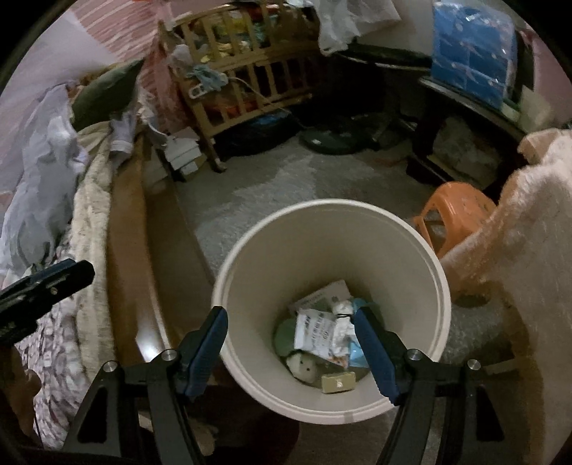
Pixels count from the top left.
(1) the depth at the spot at (x=254, y=382) in cm? Round it. Say it as you would aloud.
Solution: eighteen centimetres
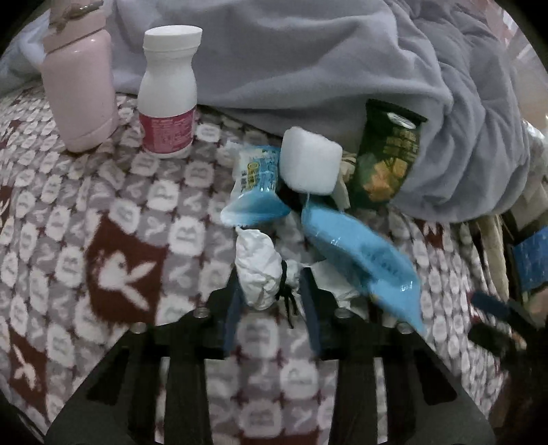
(2) the depth at the spot at (x=199, y=344) in cm? Round it. Say it as you would aloud.
Solution: six centimetres
